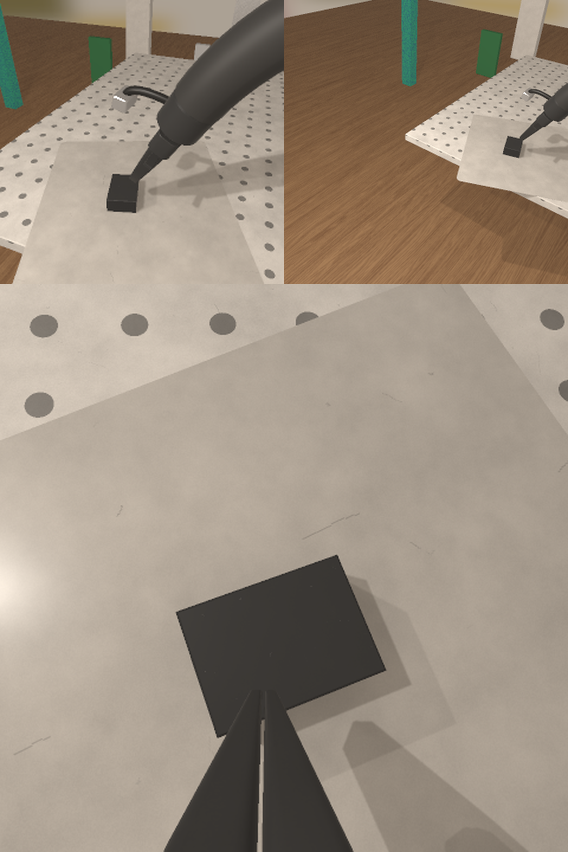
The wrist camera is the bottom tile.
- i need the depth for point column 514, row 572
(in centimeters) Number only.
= 24.8
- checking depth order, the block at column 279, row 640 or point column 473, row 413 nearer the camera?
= block at column 279, row 640
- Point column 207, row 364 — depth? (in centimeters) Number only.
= 25.8
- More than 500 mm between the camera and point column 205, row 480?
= nope
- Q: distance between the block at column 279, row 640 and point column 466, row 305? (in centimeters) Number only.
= 25.7
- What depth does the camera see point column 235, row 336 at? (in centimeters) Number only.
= 26.5
